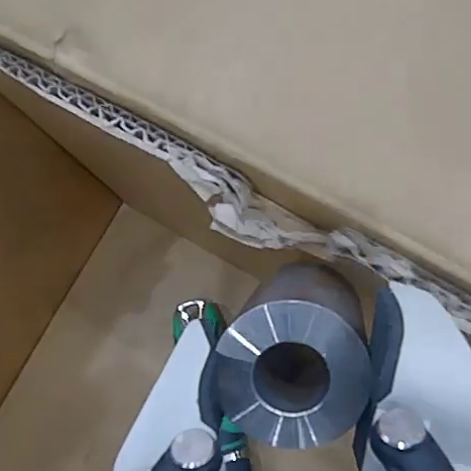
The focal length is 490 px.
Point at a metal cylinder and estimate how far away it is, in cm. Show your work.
Pixel: (291, 370)
Endpoints: (217, 355), (368, 355)
Apparent size = 368 − 217 = 151 px
Real size ≈ 3.3 cm
Depth = focal length × real size ÷ apparent size = 490 × 3.3 ÷ 151 = 10.7 cm
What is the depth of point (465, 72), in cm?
11.9
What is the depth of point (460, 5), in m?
0.117
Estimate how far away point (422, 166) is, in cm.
12.4
